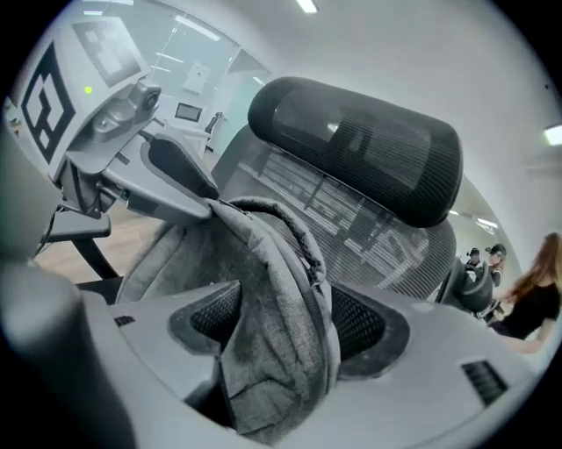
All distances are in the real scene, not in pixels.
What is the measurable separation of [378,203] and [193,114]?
1699 mm

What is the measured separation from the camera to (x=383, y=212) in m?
0.162

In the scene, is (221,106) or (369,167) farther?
(221,106)

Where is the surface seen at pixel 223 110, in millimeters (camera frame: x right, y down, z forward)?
(-1440, -2704, 2492)

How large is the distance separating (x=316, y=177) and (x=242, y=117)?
10.629ft

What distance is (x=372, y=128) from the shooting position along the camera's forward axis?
0.146m

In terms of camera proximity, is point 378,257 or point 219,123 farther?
point 219,123

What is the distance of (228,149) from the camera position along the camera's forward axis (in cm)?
31.4

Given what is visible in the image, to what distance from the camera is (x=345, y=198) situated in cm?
19.0

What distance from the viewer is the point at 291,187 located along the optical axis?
0.765ft

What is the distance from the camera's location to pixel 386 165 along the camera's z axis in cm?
14.1

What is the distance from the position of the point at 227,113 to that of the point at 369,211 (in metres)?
3.718

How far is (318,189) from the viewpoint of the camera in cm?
21.0

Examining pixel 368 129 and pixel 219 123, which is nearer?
pixel 368 129

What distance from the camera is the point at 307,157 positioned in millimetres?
214

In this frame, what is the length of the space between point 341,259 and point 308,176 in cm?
14.4

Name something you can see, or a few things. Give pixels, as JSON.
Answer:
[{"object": "bag", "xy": [262, 262]}]

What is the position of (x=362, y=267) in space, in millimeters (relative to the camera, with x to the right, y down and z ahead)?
(114, 66, 168)
